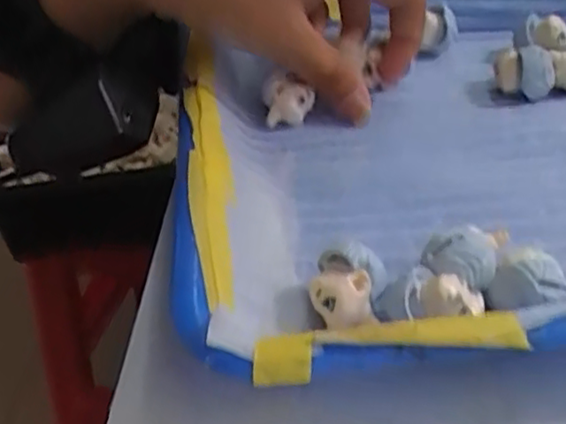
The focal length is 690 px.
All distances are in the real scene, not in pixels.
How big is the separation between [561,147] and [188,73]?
16.1cm

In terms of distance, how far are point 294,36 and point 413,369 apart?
6.83 inches

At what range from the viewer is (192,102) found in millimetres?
282

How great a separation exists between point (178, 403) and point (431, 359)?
0.238ft

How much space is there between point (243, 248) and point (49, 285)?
60.8cm

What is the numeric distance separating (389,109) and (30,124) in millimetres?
166

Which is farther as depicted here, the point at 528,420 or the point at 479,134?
the point at 479,134

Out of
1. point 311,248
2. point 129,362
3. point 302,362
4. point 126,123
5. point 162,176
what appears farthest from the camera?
point 162,176

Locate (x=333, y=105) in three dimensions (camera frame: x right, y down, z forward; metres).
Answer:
(0.023, -0.048, 0.313)

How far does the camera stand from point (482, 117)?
0.322 m

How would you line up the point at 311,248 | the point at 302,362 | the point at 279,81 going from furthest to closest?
the point at 279,81, the point at 311,248, the point at 302,362

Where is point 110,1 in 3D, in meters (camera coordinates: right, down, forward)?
(-0.067, -0.083, 0.270)

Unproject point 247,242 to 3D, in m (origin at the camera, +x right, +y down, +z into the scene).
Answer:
(-0.013, 0.011, 0.256)

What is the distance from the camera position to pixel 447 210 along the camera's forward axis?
0.265 metres

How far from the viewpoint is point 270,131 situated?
0.309 meters

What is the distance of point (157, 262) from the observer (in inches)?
9.84

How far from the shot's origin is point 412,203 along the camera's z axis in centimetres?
26.6

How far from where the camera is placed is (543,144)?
0.290m

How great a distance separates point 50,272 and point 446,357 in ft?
2.233

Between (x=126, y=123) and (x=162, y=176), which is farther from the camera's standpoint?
(x=162, y=176)

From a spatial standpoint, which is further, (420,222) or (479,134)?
(479,134)

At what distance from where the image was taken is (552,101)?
1.051 feet

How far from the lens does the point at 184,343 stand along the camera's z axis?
0.197 meters
